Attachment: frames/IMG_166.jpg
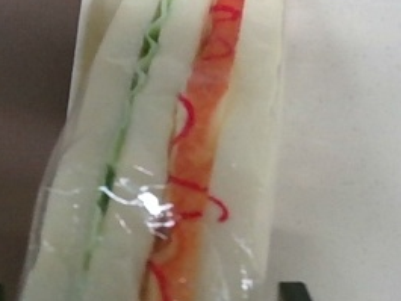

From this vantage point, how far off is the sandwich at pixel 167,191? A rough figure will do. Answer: 14 cm
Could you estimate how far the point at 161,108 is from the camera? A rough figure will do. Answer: 15 cm
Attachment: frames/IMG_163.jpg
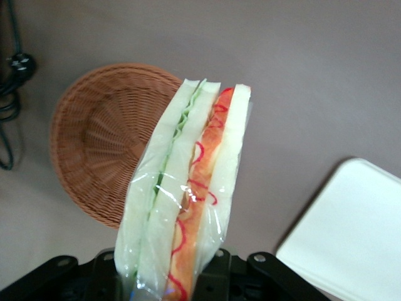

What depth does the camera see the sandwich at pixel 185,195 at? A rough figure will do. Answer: 11 cm
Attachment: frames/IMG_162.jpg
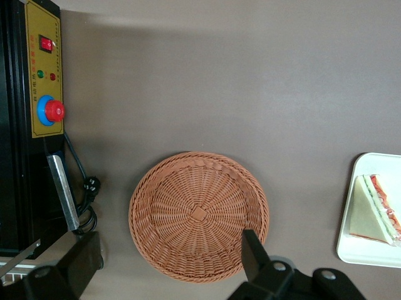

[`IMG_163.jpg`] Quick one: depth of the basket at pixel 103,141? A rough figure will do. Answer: 44 cm
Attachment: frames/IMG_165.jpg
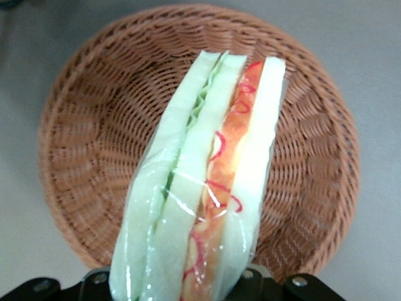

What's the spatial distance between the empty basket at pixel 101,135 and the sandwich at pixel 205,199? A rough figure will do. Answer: 24 cm
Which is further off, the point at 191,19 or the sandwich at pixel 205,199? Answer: The point at 191,19
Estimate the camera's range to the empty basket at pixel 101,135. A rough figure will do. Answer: 33 cm
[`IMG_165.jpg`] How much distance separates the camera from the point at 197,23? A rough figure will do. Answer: 25 cm
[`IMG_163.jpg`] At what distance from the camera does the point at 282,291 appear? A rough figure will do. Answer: 9 cm
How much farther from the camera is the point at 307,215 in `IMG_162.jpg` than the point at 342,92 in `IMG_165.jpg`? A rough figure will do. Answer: 27 cm
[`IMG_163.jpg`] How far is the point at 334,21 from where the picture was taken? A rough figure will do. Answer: 38 cm
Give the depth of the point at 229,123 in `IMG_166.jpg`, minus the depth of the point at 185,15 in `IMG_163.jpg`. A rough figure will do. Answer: -24 cm
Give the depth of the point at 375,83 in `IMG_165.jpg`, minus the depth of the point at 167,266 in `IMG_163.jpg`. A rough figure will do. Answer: 18 cm
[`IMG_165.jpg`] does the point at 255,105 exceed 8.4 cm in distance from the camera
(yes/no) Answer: Yes
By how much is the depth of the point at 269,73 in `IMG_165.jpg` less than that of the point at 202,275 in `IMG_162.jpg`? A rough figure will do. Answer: 38 cm
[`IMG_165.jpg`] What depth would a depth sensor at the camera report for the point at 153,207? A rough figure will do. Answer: 11 cm
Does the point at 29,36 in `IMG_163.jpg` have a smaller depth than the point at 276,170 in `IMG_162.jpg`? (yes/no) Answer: Yes
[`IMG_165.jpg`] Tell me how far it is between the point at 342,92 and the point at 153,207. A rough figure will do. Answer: 25 cm
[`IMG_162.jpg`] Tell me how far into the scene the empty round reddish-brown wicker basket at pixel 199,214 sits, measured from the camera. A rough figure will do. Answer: 55 cm
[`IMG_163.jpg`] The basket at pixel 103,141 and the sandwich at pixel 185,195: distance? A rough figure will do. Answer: 37 cm
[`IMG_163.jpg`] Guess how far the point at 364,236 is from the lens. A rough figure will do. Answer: 47 cm
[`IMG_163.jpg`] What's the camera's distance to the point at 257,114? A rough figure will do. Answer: 42 cm
